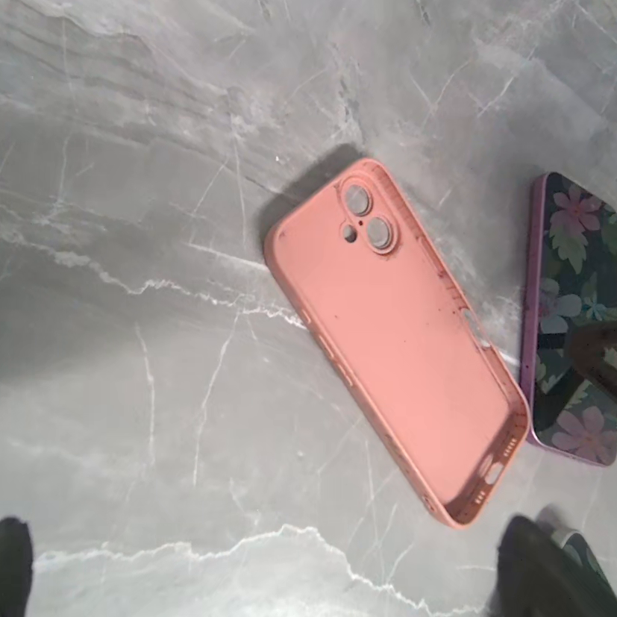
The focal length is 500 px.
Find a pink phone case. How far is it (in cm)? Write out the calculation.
Position in the image: (384, 309)
Edge pixels: (312, 196), (499, 480)
Apparent span = √((499 − 312)² + (480 − 196)²) = 340 px
Real span ≈ 15.5 cm
Distance = focal length × real span / apparent span = 500 × 15.5 / 340 = 22.8 cm
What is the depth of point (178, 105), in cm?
20.4
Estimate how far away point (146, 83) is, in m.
0.20
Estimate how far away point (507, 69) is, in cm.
31.2
